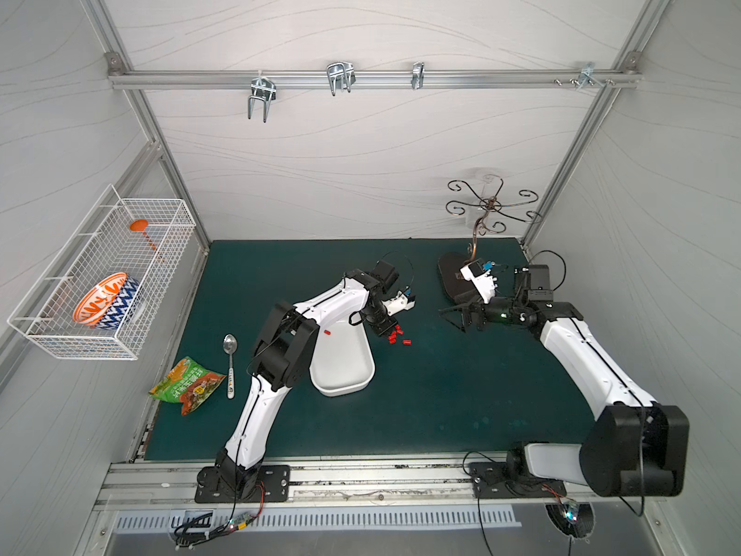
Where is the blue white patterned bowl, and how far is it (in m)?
(122, 310), 0.596 m
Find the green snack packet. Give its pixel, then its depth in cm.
(189, 384), 85.8 cm
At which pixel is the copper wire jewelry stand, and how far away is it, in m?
(491, 208), 0.881 m
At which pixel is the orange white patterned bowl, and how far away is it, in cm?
(106, 306), 58.4 cm
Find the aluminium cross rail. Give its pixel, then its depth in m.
(118, 78), 0.779 m
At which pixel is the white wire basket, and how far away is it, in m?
(101, 297), 0.660 m
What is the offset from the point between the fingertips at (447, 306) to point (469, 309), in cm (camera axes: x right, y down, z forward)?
2.0, -0.4, -9.8
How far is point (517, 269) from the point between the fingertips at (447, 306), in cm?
18.7
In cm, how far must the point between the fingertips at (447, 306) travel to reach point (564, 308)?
26.2
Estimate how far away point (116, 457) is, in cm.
79.4
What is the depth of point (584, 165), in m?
0.98
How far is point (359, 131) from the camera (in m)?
0.95
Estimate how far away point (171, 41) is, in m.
0.78
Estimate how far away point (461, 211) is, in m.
0.85
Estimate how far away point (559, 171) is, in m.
1.04
